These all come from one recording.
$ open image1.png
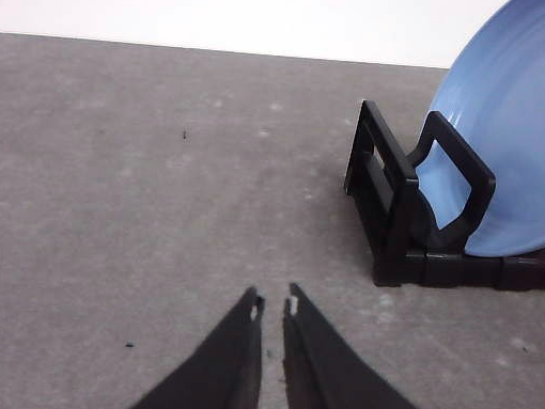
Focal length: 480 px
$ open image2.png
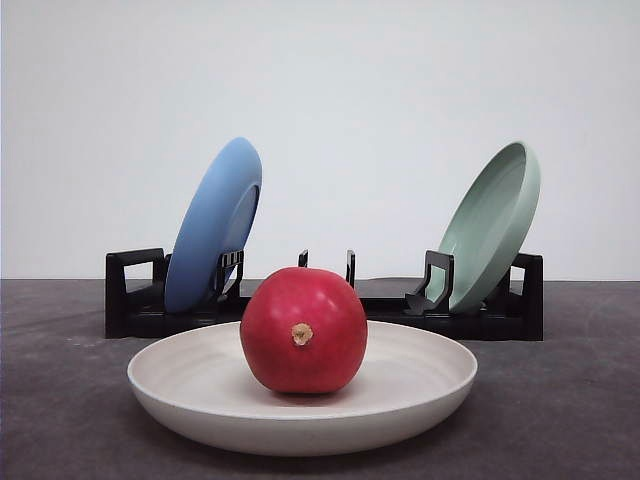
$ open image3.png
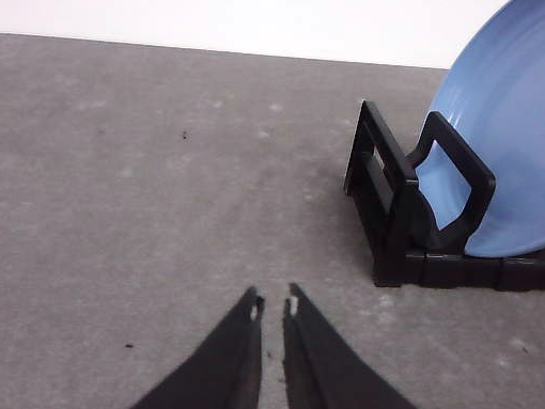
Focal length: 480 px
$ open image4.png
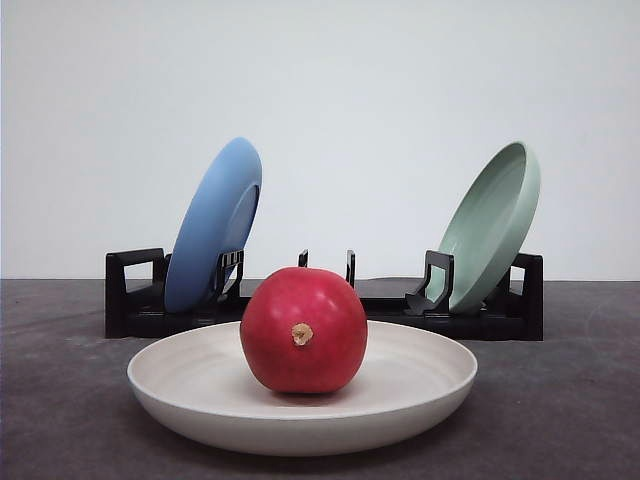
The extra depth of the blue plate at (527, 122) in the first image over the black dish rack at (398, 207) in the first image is 5 centimeters.
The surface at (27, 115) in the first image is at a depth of 47 centimeters.
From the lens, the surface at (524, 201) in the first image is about 32 centimeters away.
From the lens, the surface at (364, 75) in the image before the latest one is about 68 centimeters away.
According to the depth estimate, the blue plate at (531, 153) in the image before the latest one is 33 centimeters from the camera.
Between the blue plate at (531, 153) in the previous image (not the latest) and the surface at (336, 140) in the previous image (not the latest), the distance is 20 centimeters.
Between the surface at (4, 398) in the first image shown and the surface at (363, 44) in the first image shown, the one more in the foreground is the surface at (4, 398) in the first image shown.
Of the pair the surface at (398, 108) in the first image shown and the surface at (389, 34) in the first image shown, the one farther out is the surface at (389, 34) in the first image shown.
